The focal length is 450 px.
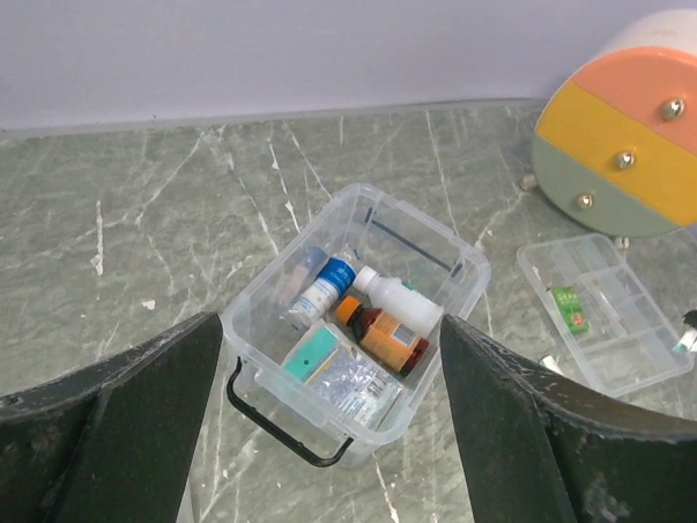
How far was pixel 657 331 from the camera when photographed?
58.1cm

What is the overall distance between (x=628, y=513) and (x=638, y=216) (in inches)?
25.01

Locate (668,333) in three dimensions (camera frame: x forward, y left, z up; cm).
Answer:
(58.2, -41.6, -9.4)

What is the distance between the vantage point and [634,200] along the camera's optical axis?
0.575 m

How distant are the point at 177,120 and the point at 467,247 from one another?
17.33 inches

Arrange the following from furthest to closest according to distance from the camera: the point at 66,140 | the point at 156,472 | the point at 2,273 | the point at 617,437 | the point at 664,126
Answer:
the point at 66,140
the point at 664,126
the point at 2,273
the point at 156,472
the point at 617,437

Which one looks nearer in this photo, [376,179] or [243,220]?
[243,220]

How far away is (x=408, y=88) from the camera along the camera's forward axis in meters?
0.741

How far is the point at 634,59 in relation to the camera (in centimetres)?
49.5

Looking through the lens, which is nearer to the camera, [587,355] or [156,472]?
[156,472]

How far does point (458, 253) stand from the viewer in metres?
0.444

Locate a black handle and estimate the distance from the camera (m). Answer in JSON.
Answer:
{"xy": [280, 433], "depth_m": 0.357}

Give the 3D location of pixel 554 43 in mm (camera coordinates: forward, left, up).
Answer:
(752, -341, 362)

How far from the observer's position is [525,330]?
544 mm

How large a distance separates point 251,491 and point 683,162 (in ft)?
1.902

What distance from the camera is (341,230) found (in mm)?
491

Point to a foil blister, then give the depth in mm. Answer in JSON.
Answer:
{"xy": [360, 384], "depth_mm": 412}

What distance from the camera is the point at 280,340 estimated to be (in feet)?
1.553

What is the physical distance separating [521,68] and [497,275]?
0.414 m
